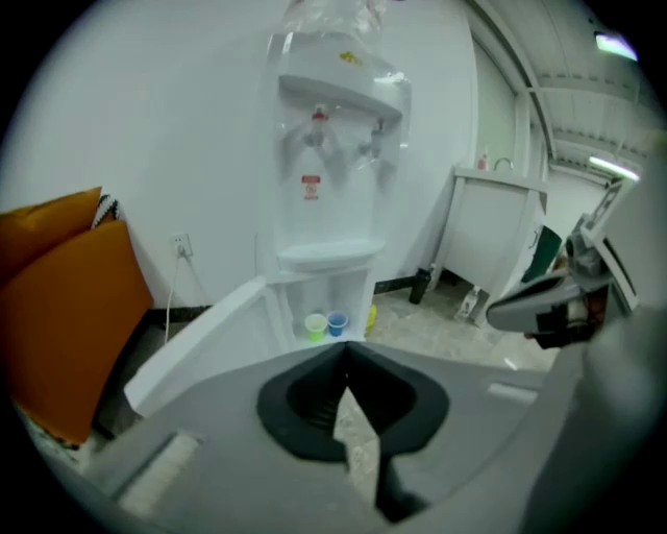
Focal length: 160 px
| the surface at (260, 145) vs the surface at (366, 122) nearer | the surface at (260, 145) |
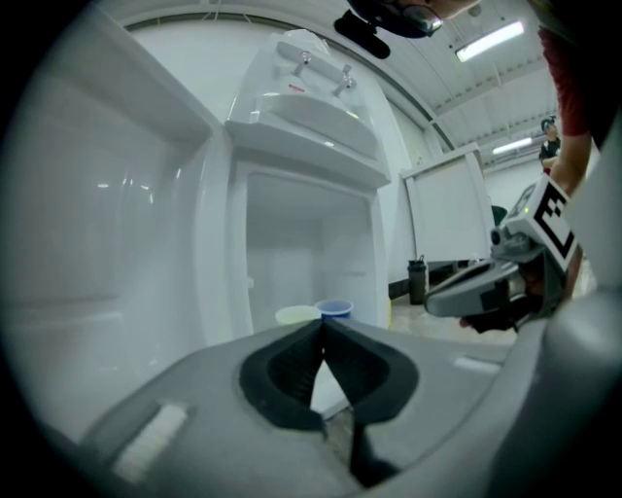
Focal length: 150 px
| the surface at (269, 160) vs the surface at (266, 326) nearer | the surface at (269, 160) |
